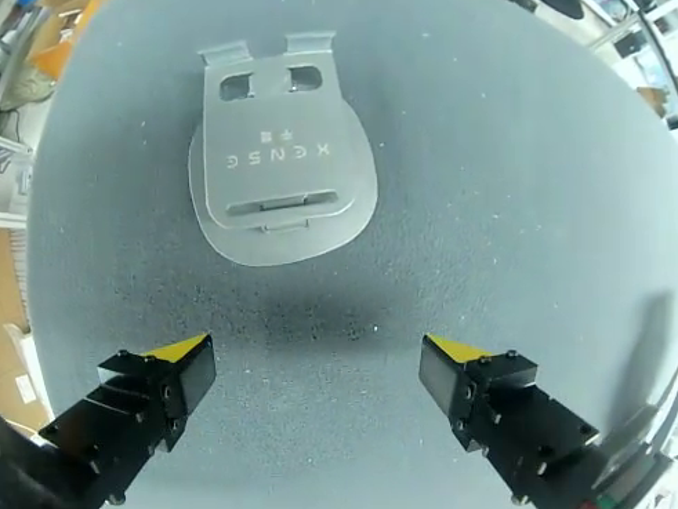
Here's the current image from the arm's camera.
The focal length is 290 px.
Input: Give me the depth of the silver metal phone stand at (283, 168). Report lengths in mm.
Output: roughly 106 mm
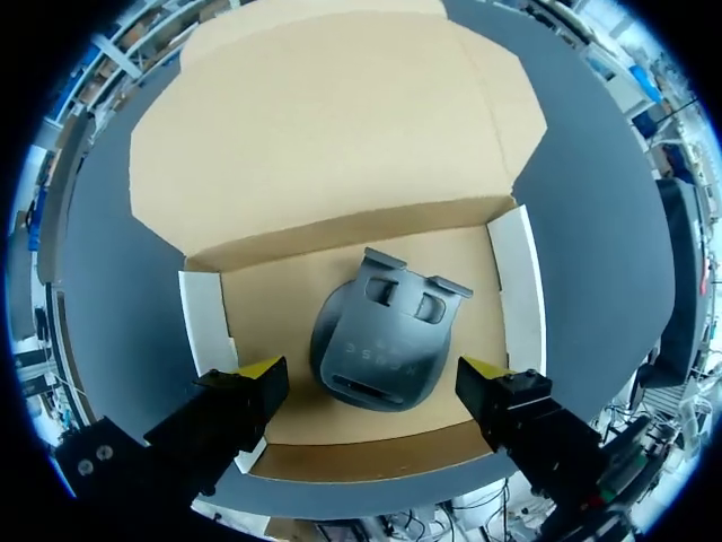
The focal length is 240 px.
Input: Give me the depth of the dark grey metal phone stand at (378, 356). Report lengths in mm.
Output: roughly 120 mm
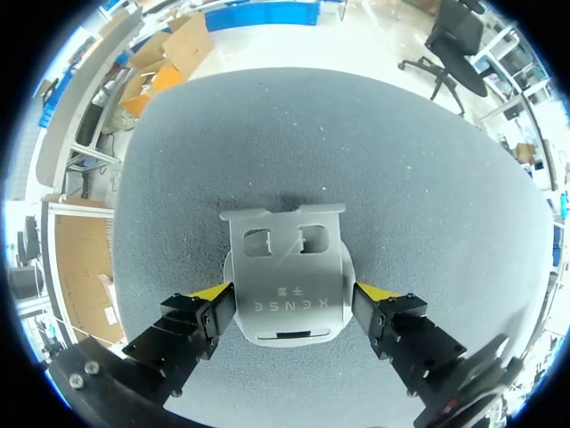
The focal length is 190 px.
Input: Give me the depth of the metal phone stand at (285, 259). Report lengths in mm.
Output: roughly 97 mm
